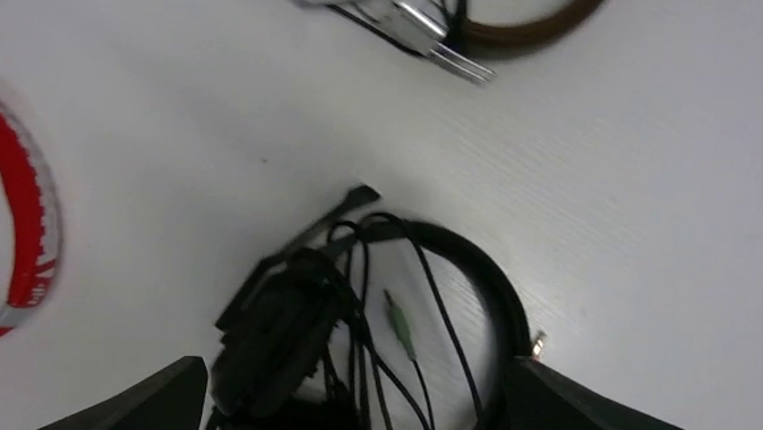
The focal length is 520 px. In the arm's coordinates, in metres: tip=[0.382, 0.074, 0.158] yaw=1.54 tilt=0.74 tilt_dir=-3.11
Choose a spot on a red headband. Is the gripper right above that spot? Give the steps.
Red headband: pixel (24, 171)
Going straight down, the gripper lands at: (372, 294)
Offset right in the image ~ -0.198 m
Offset up in the image ~ 0.073 m
Image right, in the arm's axes = (cos(yaw), sin(yaw)) = (cos(1.54), sin(1.54)) = (0.031, 1.000)
Image up, in the arm's axes = (-sin(yaw), cos(yaw)) = (-1.000, 0.031)
Move = offset right * image right + offset up * image up = -0.198 * (0.031, 1.000) + 0.073 * (-1.000, 0.031) = (-0.079, -0.196) m
New position = tip + move = (0.382, 0.074) + (-0.079, -0.196) = (0.303, -0.122) m
Distance to move = sqrt((-0.079)**2 + (-0.196)**2) = 0.211 m
Lined up (within 0.02 m)? 0.211 >= 0.02, so no
